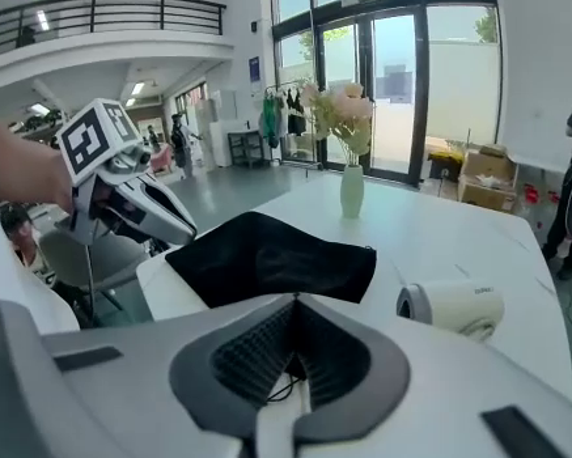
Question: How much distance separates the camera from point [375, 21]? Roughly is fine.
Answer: It's about 1.6 m away.

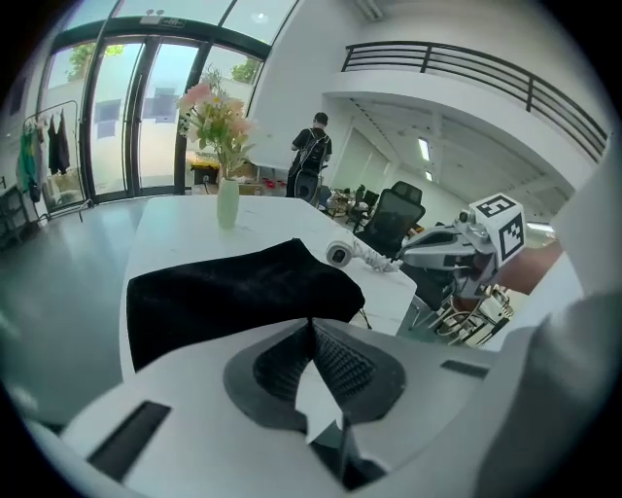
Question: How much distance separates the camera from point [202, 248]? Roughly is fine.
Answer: It's about 0.3 m away.

